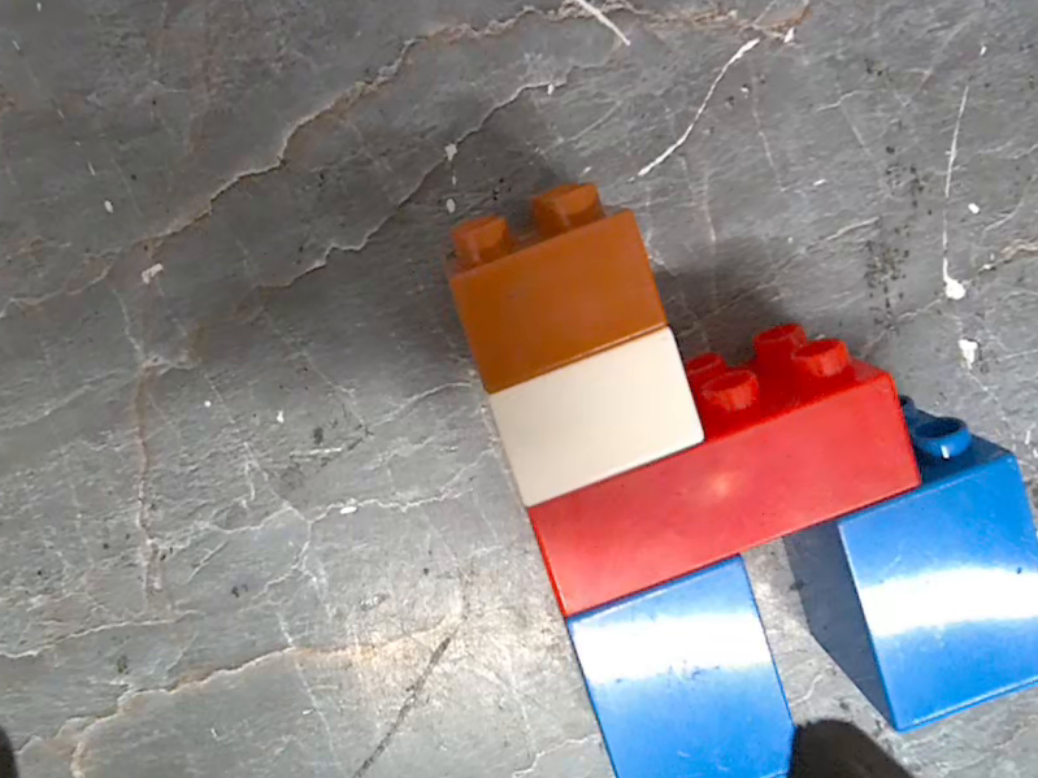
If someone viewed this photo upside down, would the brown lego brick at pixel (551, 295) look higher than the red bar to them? no
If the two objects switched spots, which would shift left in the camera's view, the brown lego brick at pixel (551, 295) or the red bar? the red bar
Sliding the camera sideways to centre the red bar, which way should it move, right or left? right
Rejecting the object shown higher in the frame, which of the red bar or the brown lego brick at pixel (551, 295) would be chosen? the red bar
